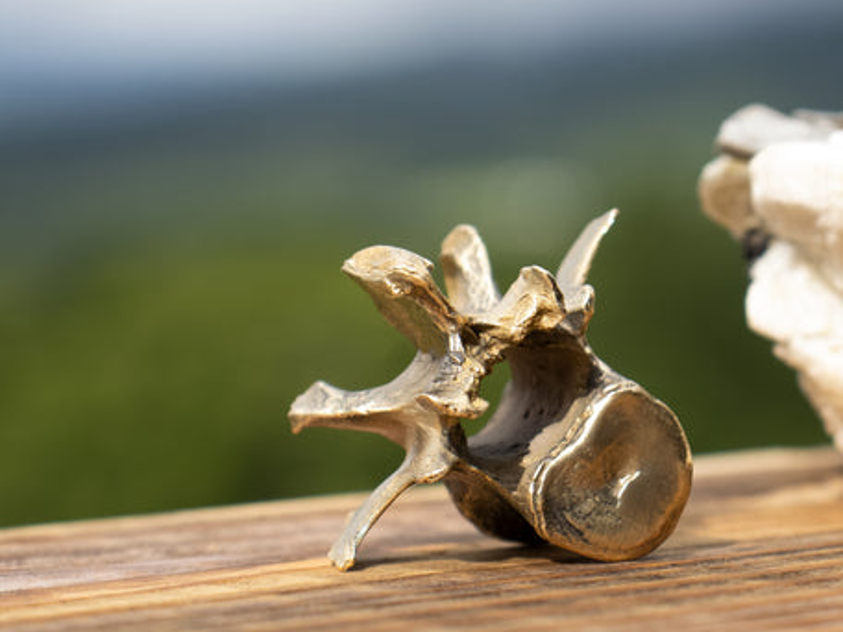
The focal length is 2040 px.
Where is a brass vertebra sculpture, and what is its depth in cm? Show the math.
Position in the image: (540, 422)
Opposite edges: (344, 270), (673, 525)
Size in the image = sqrt((673 - 344)^2 + (525 - 270)^2) = 416 px
True size ≈ 6.8 cm
Depth = focal length * true size / size in the image = 2040 * 6.8 / 416 = 33.3 cm
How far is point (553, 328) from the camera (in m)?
0.331
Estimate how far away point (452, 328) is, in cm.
33.2
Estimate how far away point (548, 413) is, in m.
0.343
